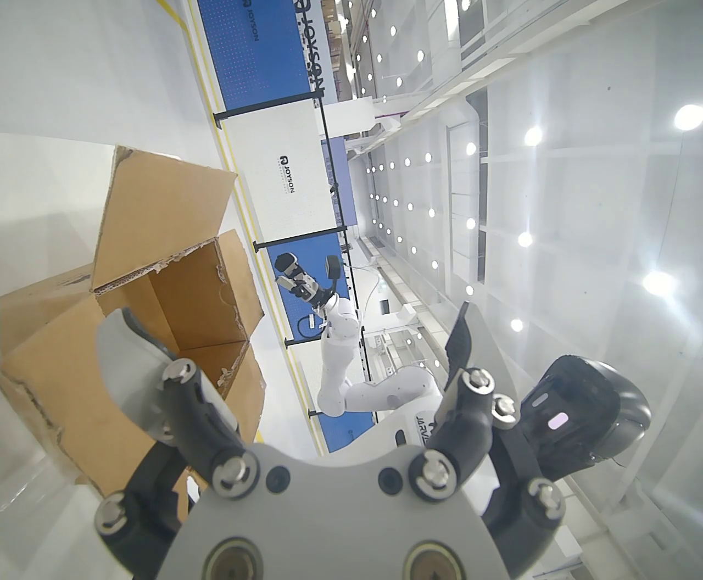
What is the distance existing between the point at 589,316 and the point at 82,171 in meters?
6.36

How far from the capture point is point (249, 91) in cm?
247.8

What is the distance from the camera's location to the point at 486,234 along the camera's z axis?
19.971ft

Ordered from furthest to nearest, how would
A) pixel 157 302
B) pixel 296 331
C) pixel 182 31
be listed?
pixel 296 331 → pixel 182 31 → pixel 157 302

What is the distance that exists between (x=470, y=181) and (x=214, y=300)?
725.2 centimetres

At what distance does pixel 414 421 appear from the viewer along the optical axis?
56.6 cm

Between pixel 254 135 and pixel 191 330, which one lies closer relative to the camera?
pixel 191 330

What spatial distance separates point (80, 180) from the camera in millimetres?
377

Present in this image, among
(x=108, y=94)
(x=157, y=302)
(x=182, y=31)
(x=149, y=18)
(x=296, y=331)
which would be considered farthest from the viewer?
(x=296, y=331)

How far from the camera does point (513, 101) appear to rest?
15.573 ft

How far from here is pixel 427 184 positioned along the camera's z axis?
7587 millimetres

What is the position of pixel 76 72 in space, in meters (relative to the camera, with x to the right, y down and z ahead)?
(-1.099, -0.939, 0.970)

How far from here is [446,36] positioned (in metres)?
5.26

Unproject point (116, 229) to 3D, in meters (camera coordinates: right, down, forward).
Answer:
(-0.176, -0.052, 0.202)

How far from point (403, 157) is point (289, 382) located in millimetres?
7644

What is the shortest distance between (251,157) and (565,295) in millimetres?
5744

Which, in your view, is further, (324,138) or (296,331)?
(296,331)

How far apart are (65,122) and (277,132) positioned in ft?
6.68

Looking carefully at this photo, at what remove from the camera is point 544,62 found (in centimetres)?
406.9

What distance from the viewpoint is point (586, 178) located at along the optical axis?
3974mm

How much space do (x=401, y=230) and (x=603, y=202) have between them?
18.371 feet

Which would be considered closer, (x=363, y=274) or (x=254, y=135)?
(x=254, y=135)

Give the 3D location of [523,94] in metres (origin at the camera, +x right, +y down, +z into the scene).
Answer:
(3.465, -3.696, 4.550)
